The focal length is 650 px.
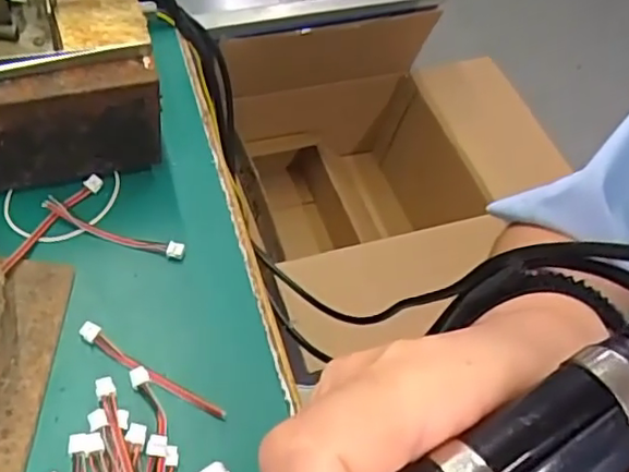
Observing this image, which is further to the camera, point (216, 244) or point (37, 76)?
point (216, 244)

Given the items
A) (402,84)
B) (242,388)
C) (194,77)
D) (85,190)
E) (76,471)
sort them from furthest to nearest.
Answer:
(402,84)
(194,77)
(85,190)
(242,388)
(76,471)

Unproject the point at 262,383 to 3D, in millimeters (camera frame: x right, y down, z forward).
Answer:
(-25, 67, 302)

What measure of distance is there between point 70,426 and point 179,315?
7.0 cm

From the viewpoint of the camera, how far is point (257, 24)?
97.4 cm

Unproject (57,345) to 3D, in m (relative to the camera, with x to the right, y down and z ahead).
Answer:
(-0.118, 0.050, 0.290)

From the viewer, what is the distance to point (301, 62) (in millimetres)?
1071

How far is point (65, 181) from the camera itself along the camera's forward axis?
33.3cm

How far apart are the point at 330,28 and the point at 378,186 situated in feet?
1.641

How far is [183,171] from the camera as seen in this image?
356mm

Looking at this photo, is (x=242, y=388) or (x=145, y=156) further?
(x=145, y=156)

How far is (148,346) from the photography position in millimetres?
301

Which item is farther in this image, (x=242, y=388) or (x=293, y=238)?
(x=293, y=238)

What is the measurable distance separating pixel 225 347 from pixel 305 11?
2.676 ft

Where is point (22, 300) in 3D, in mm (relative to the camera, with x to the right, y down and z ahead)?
(-138, 31, 295)

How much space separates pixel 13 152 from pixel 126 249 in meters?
0.073

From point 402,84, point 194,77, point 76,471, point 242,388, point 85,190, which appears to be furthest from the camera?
point 402,84

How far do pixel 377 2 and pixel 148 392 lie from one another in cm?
90.4

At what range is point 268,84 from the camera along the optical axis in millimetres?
1097

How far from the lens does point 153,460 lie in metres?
0.264

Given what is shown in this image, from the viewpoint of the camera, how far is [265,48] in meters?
0.992

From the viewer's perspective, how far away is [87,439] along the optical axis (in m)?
0.267

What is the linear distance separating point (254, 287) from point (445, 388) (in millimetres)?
201
